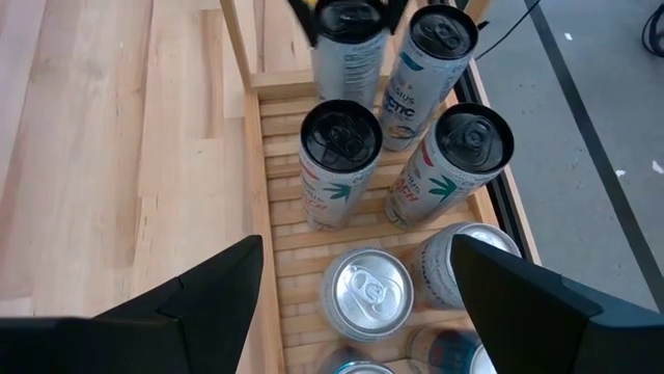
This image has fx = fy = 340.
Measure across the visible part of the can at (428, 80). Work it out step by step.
Real span ≈ 5.1 cm
Edge pixels: (394, 66), (449, 90)
Span in the image = √((449 - 394)² + (90 - 66)²) = 60 px
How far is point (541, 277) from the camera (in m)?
0.07
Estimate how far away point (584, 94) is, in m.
1.44
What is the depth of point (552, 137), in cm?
135.6
